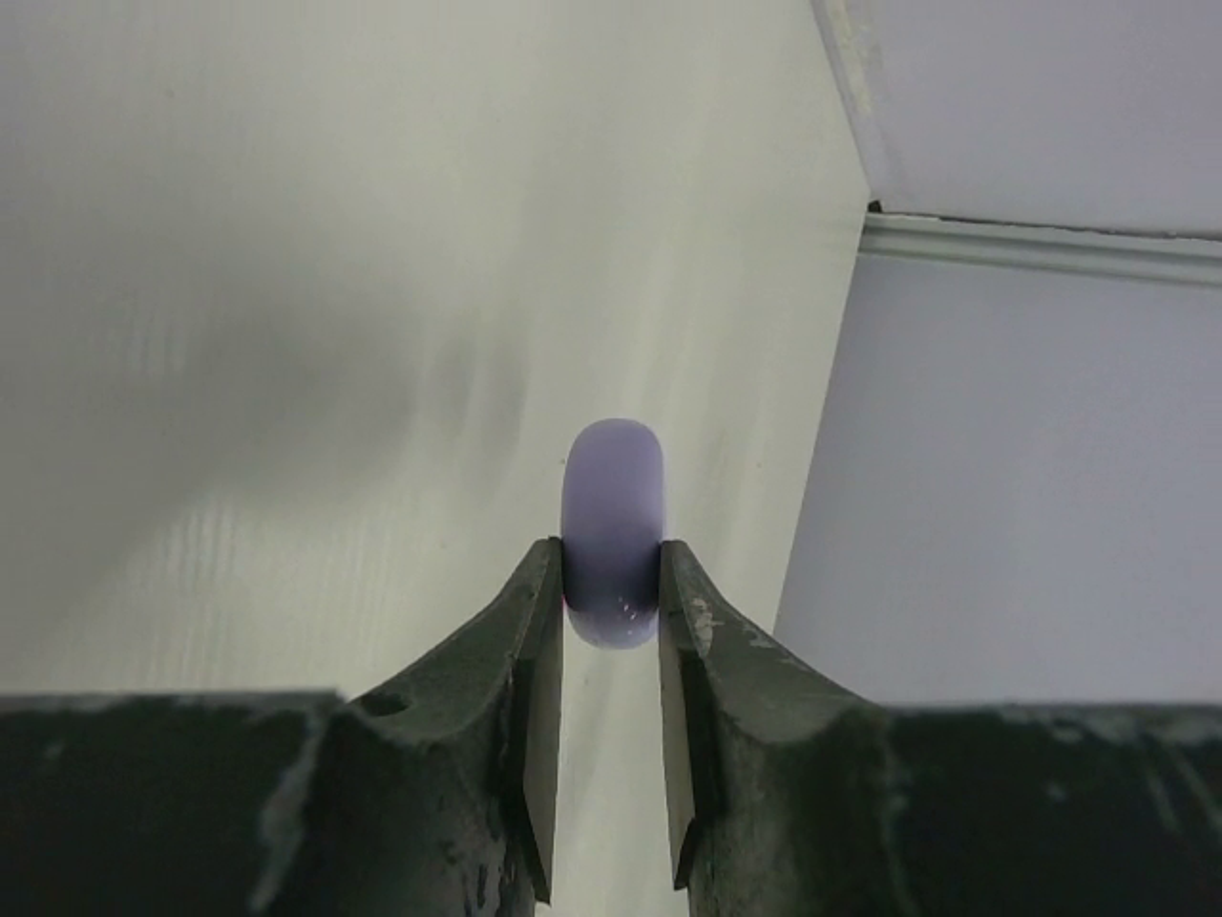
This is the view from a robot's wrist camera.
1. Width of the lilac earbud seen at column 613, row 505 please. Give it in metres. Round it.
0.02
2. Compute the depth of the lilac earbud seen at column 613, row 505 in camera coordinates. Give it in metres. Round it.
0.14
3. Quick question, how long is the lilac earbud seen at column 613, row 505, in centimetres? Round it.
4
